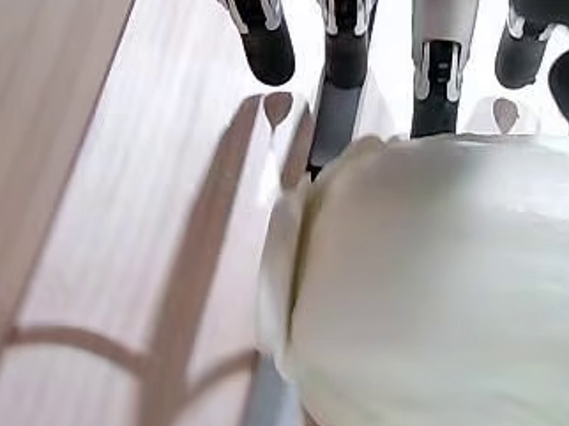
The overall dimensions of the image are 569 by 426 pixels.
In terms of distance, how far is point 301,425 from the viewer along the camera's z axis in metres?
0.153

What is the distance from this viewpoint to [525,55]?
142 millimetres

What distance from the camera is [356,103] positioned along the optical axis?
0.184 metres

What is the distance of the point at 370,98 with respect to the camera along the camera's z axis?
0.190 metres

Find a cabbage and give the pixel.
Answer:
(444, 310)

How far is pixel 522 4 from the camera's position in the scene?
0.063 metres

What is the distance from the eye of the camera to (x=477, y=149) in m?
0.110

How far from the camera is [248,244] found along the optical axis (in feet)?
0.559
